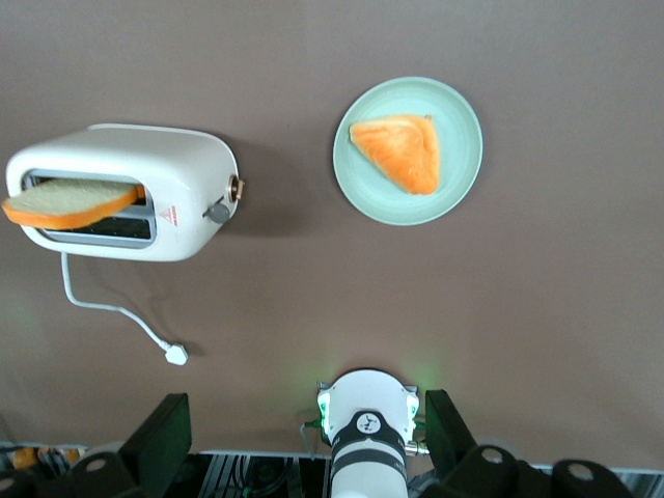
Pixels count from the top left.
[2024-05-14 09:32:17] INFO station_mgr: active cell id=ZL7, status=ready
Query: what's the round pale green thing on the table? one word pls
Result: Plate
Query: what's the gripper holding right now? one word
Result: Nothing
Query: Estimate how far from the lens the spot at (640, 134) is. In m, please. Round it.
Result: Maybe 0.53 metres.
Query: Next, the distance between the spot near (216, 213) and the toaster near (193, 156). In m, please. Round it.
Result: Looks like 0.08 metres.
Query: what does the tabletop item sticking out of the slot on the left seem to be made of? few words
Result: Bread with an orange-brown crust
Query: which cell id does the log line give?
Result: The log gives the active cell id as ZL7.
